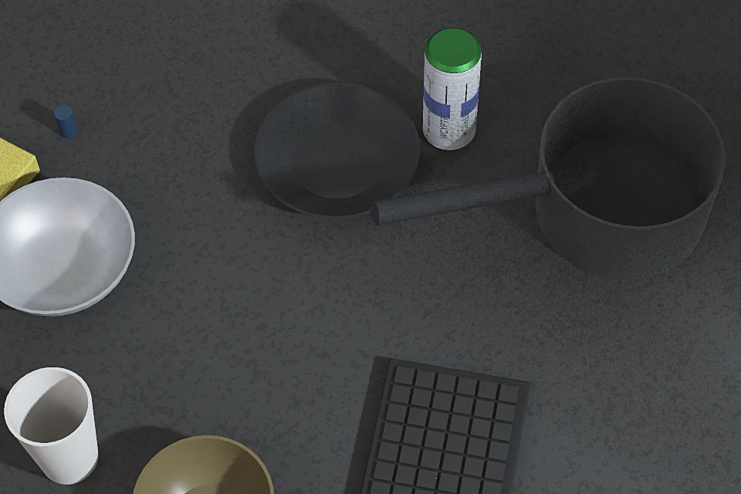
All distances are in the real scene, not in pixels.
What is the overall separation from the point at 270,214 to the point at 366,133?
13.1 centimetres

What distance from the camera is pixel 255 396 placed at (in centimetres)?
146.8

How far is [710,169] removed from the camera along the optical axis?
5.021 ft

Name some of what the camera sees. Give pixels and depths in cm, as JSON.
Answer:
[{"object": "cup", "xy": [52, 419], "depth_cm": 142.3}, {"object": "bowl", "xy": [62, 245], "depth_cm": 154.9}]

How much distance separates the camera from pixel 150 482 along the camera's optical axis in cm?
139.0

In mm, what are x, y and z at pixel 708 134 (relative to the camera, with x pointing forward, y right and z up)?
(1518, 317, 105)

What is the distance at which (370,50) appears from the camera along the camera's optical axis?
5.488ft

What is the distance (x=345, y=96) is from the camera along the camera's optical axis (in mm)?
1621

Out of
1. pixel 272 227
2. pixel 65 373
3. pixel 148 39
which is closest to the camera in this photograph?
pixel 65 373

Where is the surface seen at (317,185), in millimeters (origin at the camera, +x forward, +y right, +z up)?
(1582, -52, 60)

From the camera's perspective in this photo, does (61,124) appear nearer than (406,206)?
No

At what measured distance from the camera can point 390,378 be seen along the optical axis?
4.790ft

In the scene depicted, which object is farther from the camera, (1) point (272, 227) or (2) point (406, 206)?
(1) point (272, 227)

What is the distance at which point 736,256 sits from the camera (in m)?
1.538

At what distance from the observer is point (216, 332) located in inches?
59.17

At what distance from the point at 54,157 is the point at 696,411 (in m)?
0.670

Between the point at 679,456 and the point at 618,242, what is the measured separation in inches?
7.83

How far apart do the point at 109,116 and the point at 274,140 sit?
0.571 ft
